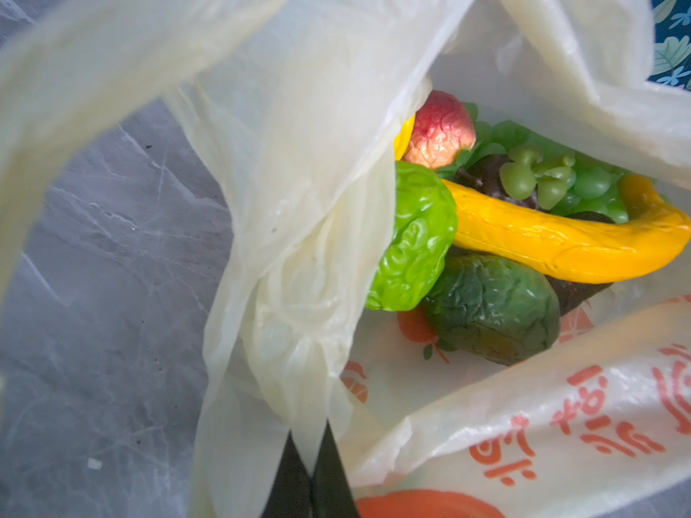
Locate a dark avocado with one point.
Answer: (493,309)
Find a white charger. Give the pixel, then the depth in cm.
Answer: not in the image
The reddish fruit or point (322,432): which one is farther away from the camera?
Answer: reddish fruit
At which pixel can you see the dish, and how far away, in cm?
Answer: no dish in this image
